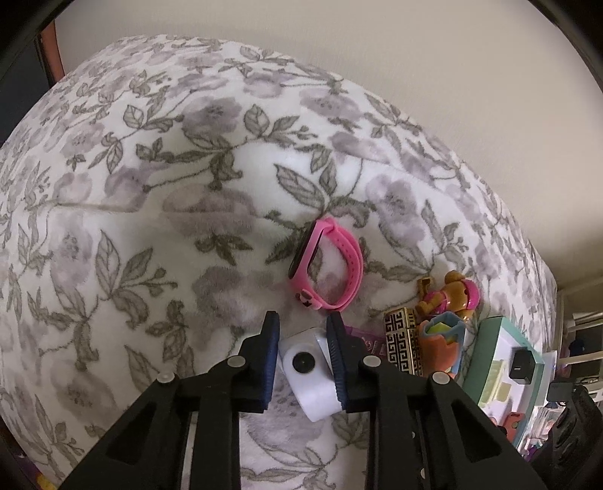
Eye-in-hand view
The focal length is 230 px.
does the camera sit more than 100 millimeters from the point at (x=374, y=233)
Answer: Yes
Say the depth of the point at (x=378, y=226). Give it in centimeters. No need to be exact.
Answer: The camera is 19 centimeters from the point at (x=378, y=226).
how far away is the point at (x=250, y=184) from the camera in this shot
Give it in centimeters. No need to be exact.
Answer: Depth: 18 centimeters.
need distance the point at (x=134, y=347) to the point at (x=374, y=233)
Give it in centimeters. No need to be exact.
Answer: The distance is about 21 centimeters.
